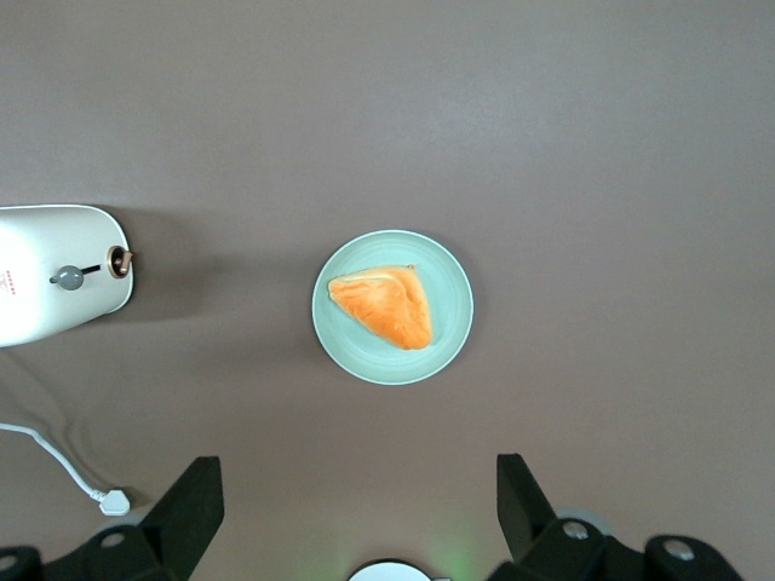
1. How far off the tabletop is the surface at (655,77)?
0.0cm.
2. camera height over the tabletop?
58.1cm.
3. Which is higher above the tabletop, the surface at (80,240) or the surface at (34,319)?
The surface at (34,319).
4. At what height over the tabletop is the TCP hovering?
44.2cm.
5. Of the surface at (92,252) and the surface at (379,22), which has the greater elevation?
The surface at (92,252).
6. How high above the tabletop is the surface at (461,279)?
1.6cm.
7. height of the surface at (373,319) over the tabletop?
4.1cm.
